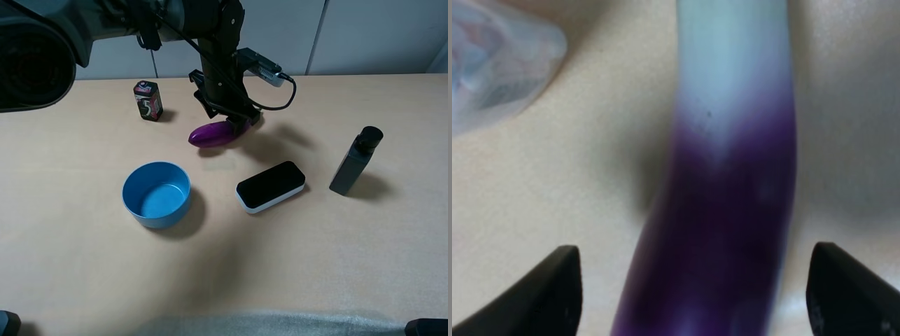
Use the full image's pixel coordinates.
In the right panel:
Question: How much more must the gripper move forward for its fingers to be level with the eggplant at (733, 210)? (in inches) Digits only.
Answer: 0.4

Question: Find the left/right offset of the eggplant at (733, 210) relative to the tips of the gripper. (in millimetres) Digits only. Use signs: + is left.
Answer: -15

